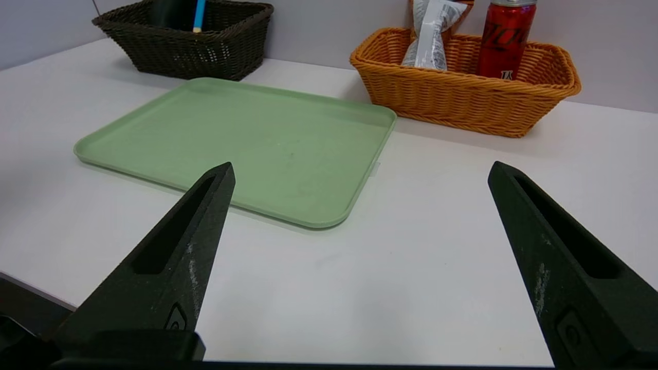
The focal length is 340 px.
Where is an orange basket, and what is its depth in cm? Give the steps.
Pixel: (458, 99)
Endpoints: (358, 71), (573, 95)
Apparent span = sqrt((573 - 358)^2 + (95 - 71)^2) = 216 px
Physical span: about 25.7 cm
Depth = focal length * physical span / apparent span = 340 * 25.7 / 216 = 40.5 cm
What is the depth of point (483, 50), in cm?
45.5
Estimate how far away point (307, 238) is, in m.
0.323
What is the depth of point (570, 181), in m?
0.399
